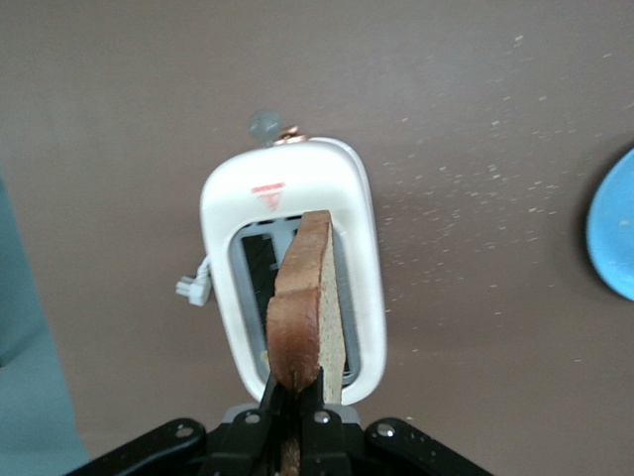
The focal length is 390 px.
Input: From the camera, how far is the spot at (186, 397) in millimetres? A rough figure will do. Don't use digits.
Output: five hundred twenty-one millimetres
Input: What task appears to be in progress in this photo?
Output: A slice of bread appears to be in the process of being placed into or removed from a toaster.
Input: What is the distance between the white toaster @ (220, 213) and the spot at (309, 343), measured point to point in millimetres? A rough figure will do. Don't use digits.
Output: one hundred seventy-three millimetres
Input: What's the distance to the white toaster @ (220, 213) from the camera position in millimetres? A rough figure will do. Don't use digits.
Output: two hundred eighty-two millimetres
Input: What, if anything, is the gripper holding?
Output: The gripper is holding a slice of bread with a brown crust.
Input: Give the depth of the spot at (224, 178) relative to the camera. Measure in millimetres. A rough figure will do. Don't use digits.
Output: two hundred seventy-seven millimetres
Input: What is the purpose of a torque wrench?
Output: A torque wrench is used to tighten a fastener to a specified torque.
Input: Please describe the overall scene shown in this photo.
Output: A black gripper holds a slice of bread over a white toaster that rests on a brownish-grey surface. Pale crumbs are scattered to the right of the toaster, and part of a round blue object is visible at the right edge. A blue-green area occupies the lower left of the view.
